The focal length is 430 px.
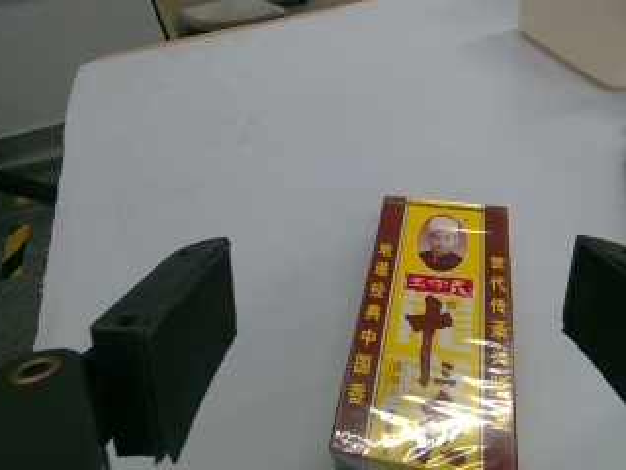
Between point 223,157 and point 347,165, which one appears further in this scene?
point 223,157

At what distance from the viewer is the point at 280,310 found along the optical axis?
0.655ft

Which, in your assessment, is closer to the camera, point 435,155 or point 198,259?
point 198,259

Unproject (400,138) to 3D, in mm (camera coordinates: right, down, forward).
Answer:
(58, -64, 276)

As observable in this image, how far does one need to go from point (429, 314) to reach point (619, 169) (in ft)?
0.55

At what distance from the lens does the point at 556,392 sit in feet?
0.51

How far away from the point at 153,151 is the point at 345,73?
0.517ft

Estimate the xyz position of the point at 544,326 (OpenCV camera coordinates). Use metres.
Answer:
(0.100, 0.039, 0.175)

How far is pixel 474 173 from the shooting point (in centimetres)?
24.4

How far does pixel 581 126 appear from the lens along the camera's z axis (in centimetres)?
26.1

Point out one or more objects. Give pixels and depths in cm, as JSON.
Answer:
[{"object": "box", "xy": [435, 339], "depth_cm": 15.3}]

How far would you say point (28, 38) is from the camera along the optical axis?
119.9 centimetres

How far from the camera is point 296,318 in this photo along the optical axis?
0.642 ft

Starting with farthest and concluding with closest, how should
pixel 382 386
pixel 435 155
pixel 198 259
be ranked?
pixel 435 155
pixel 382 386
pixel 198 259

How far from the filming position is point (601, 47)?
271mm

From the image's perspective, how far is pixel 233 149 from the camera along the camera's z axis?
0.945ft

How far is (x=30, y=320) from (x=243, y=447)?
101.5 centimetres

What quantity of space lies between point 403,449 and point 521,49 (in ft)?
1.09
